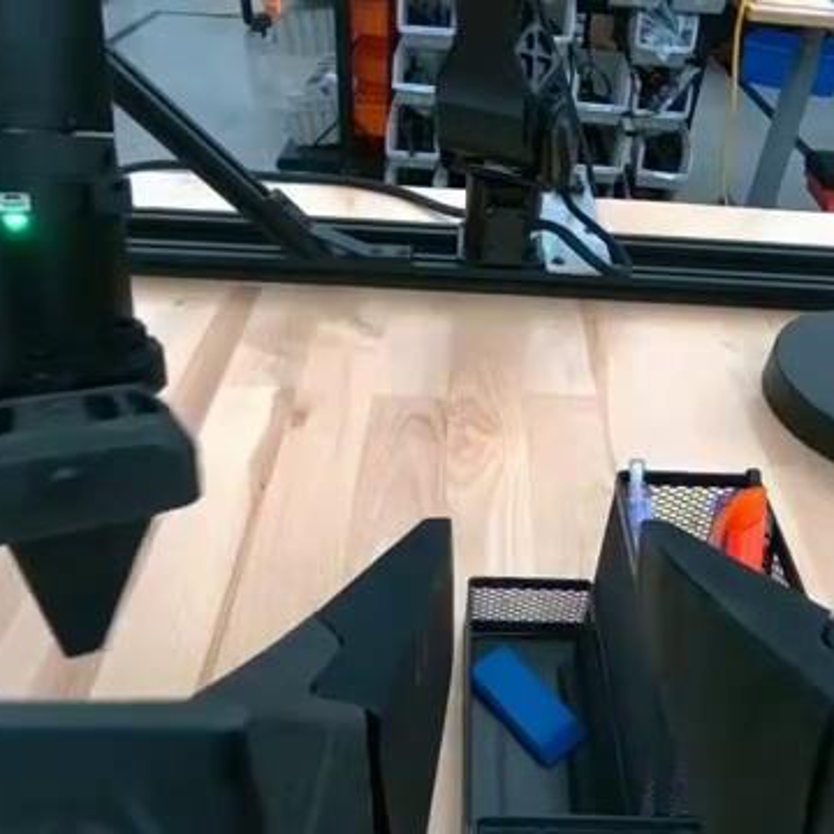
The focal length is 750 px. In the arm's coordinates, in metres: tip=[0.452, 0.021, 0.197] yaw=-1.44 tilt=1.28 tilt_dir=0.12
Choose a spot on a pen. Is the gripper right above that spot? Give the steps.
Pen: at (638, 499)
Where the gripper would land: below the image
Gap right in the image ≈ 0.053 m
Gap up in the image ≈ 0.120 m
Image right, in the arm's axes = (cos(yaw), sin(yaw)) = (cos(-1.44), sin(-1.44)) = (0.130, -0.991)
Image up, in the arm's axes = (-sin(yaw), cos(yaw)) = (0.991, 0.130)
Move = gap right × image right + gap up × image up = 0.053 × (0.130, -0.991) + 0.120 × (0.991, 0.130) = (0.126, -0.037) m
New position = tip + move = (0.452, 0.021) + (0.126, -0.037) = (0.578, -0.016) m
Distance to move = √(0.126² + (-0.037)²) = 0.131 m
Lined up (within 0.02 m)? 0.131 ≥ 0.02, so no
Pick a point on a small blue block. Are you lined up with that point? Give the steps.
Small blue block: at (508, 686)
Where the gripper would land: below the image
Gap right in the image ≈ 0.012 m
Gap up in the image ≈ 0.100 m
Image right, in the arm's axes = (cos(yaw), sin(yaw)) = (cos(-1.44), sin(-1.44)) = (0.130, -0.991)
Image up, in the arm's axes = (-sin(yaw), cos(yaw)) = (0.991, 0.130)
Move = gap right × image right + gap up × image up = 0.012 × (0.130, -0.991) + 0.100 × (0.991, 0.130) = (0.101, 0.001) m
New position = tip + move = (0.452, 0.021) + (0.101, 0.001) = (0.553, 0.022) m
Distance to move = √(0.101² + 0.001²) = 0.101 m
Lined up (within 0.02 m)? 0.101 ≥ 0.02, so no
